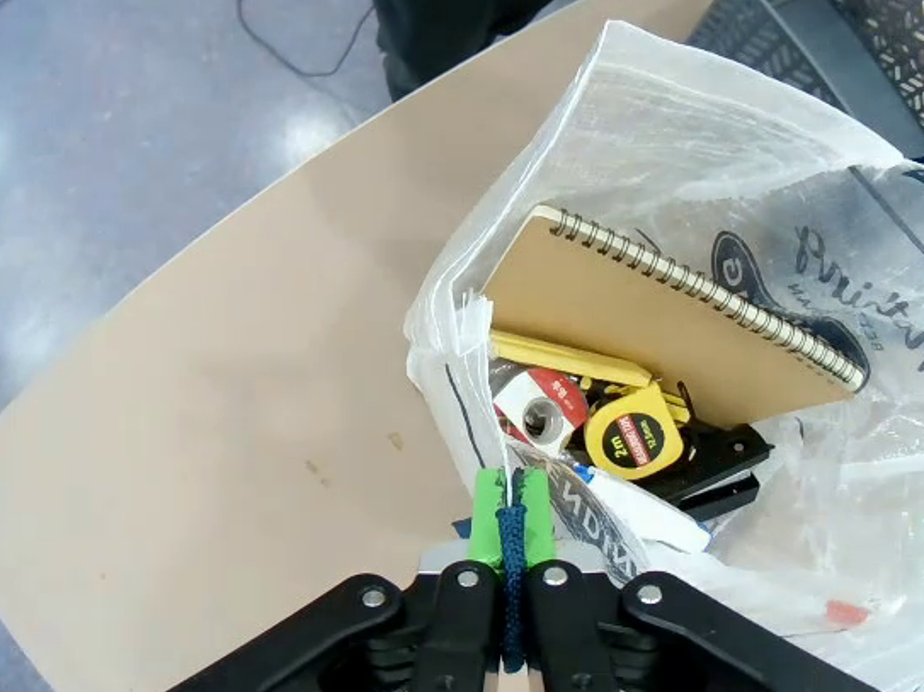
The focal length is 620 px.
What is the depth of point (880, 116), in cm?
49.0
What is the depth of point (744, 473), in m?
0.365
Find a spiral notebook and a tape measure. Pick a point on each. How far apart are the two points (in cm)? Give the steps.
Spiral notebook: at (718, 342), depth: about 27.5 cm
Tape measure: at (632, 436), depth: about 33.5 cm
Offset across the image: about 6.1 cm
Depth offset = 33.5 - 27.5 = 6.0 cm
Total distance = sqrt(offset across the image^2 + depth offset^2) = sqrt(6.1^2 + 6.0^2) = 8.6 cm
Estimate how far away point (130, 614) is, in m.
0.347
